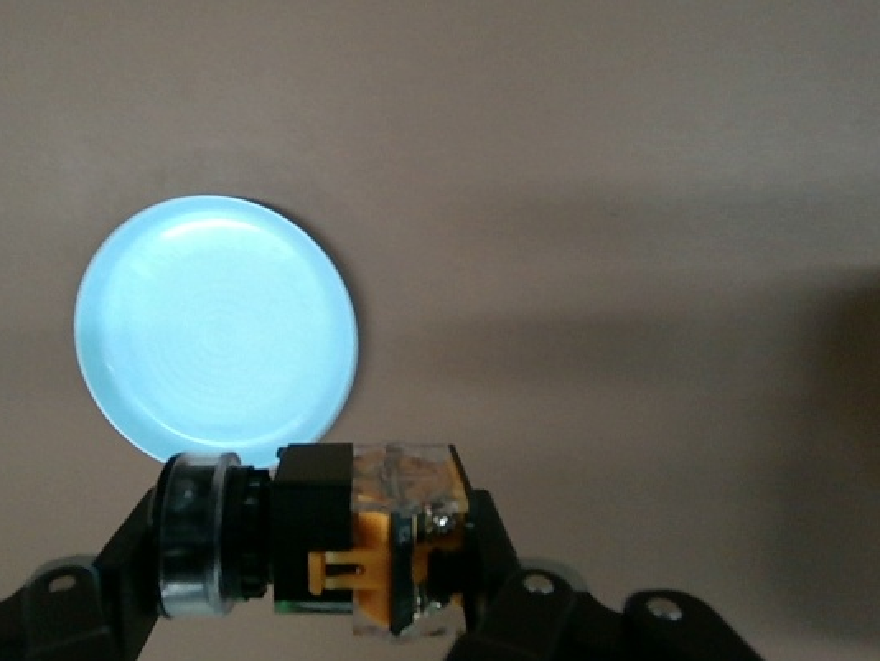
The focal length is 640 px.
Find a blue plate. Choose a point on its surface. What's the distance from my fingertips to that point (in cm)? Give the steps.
Where the fingertips would meet: pixel (317, 537), depth ≈ 16.4 cm
Blue plate: pixel (215, 320), depth ≈ 42.2 cm
Ahead = object depth - fingertip depth = 42.2 - 16.4 = 25.8 cm
Right of the fingertips ≈ -8.4 cm
Down from the fingertips ≈ -4.6 cm
Total distance = √(ahead² + right² + down²) = √(25.8² + (-8.4)² + (-4.6)²) = 27.5 cm
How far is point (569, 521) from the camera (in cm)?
43.2
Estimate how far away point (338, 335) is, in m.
0.411
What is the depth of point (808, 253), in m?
0.393
